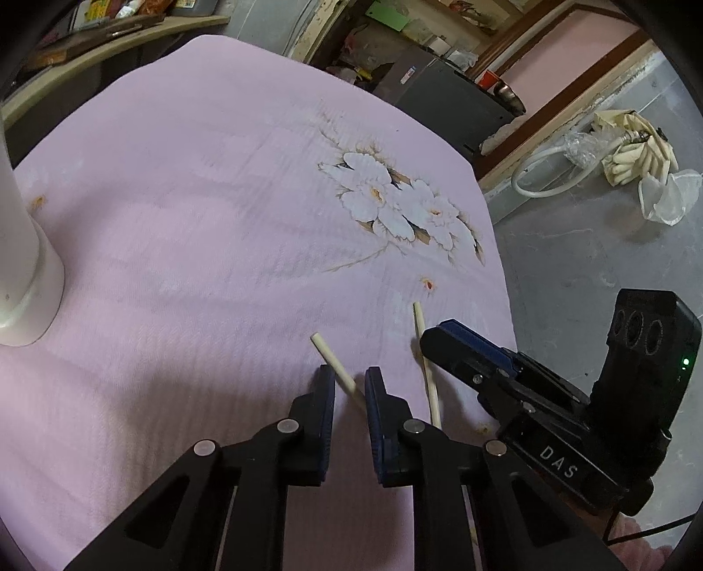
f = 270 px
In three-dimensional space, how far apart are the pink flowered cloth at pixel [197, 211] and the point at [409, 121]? Between the pink flowered cloth at pixel [197, 211] and the point at [409, 121], the distance is 34.1cm.
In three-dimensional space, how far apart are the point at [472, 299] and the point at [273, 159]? Between the point at [472, 299] and the point at [273, 159], the distance is 18.9cm.
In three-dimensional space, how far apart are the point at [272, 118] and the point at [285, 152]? Between the point at [272, 118] and the point at [285, 152], the distance is 5.3cm.
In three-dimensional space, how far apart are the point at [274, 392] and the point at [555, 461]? Between the point at [274, 392] and the point at [555, 461], the distance is 11.9cm.
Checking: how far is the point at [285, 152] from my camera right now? In camera coordinates, the point at [285, 152] has a depth of 17.8cm.
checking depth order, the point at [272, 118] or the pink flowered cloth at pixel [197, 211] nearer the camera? Between the point at [272, 118] and the pink flowered cloth at pixel [197, 211], the one more in the foreground is the pink flowered cloth at pixel [197, 211].
